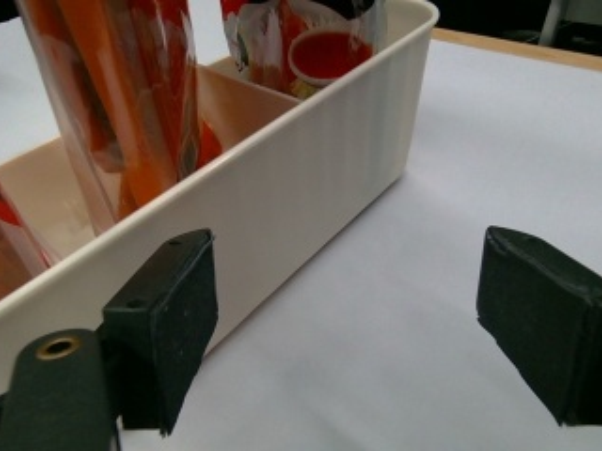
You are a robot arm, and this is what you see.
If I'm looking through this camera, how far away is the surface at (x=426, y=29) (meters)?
0.175 m

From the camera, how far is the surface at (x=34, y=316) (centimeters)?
9.6 cm

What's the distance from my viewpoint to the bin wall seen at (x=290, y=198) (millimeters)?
157 mm

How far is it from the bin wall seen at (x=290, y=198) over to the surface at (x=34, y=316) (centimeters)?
9.0 cm

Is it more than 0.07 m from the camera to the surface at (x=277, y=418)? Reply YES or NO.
YES

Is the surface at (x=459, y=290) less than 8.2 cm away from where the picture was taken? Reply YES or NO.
NO

